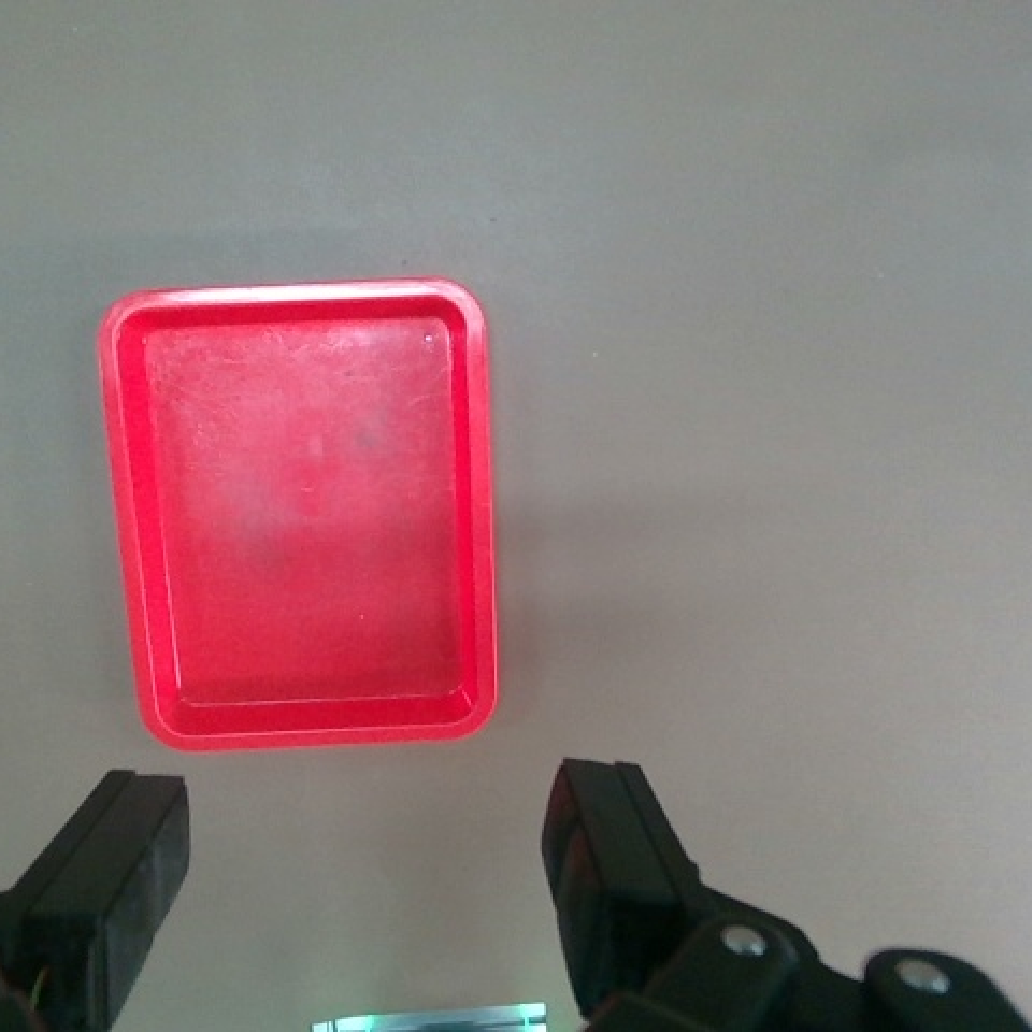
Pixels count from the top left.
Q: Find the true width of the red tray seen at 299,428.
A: 26.4cm
